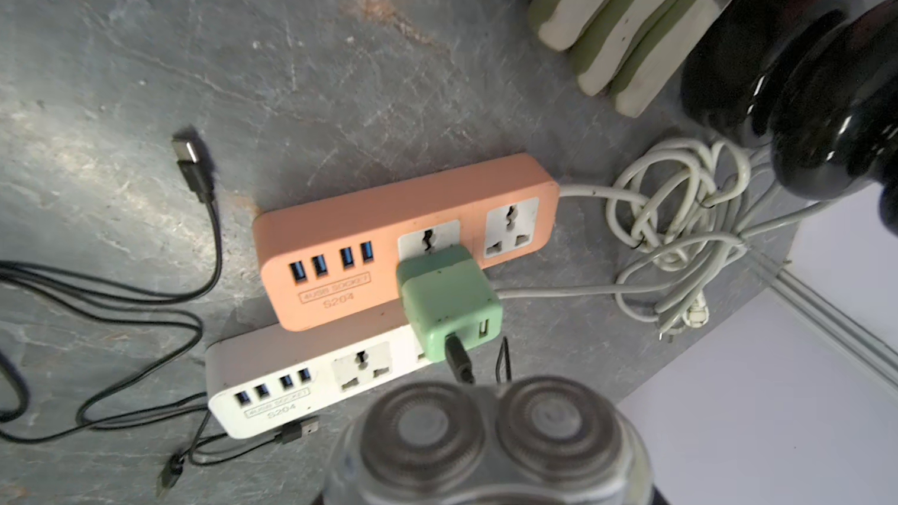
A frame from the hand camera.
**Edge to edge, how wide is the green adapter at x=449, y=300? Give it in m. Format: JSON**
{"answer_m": 0.042}

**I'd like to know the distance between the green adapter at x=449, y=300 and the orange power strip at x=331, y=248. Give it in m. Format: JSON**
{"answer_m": 0.058}

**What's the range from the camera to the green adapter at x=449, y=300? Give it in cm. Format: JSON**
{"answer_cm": 18.7}

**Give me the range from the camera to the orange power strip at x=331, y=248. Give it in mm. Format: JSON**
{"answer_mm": 178}

